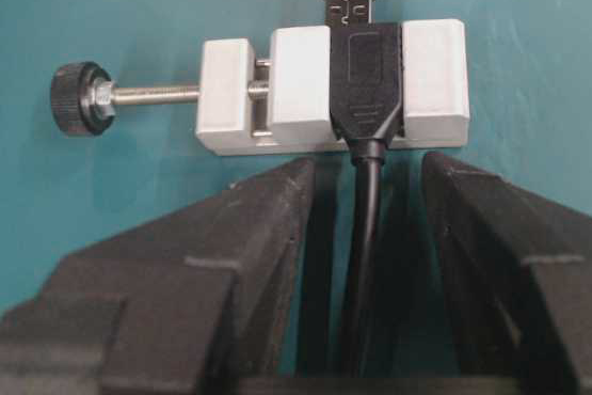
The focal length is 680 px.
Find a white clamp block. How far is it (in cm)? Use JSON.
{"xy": [224, 111], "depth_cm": 14.7}
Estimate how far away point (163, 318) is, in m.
0.086
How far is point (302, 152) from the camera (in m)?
0.160
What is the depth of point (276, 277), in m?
0.122
